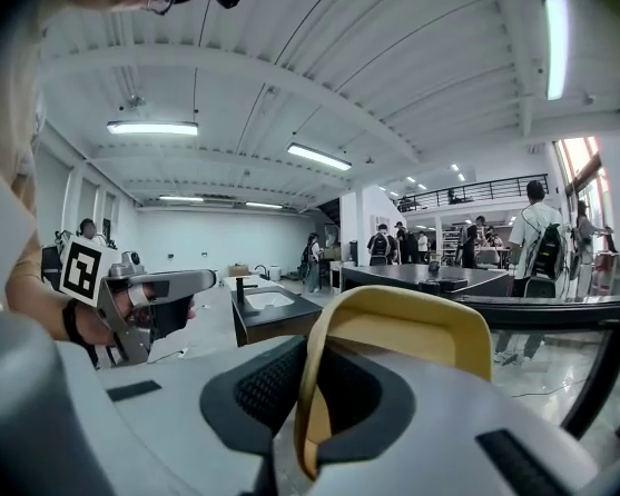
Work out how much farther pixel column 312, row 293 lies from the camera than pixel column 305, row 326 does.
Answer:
About 3.16 m.
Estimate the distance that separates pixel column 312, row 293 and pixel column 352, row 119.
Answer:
About 3.64 m.
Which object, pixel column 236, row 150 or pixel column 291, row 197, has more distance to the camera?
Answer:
Pixel column 291, row 197.
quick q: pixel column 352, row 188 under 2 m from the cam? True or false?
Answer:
False.
